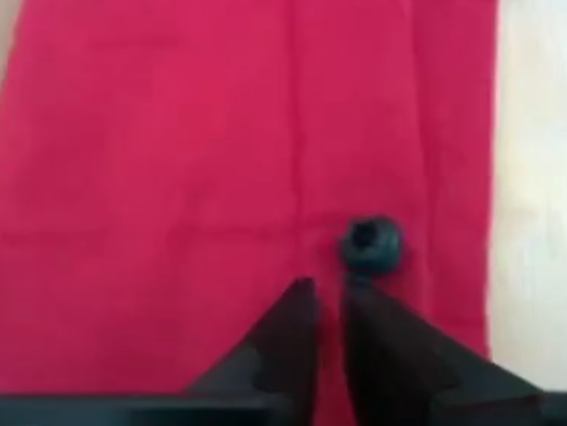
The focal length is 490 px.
Gripper needs to go left or right to reach the tiny dark berry located at [370, 243]?
[A] left [B] right

B

how far forward must the claw go to be level with the tiny dark berry located at [370, 243]

0.3in.

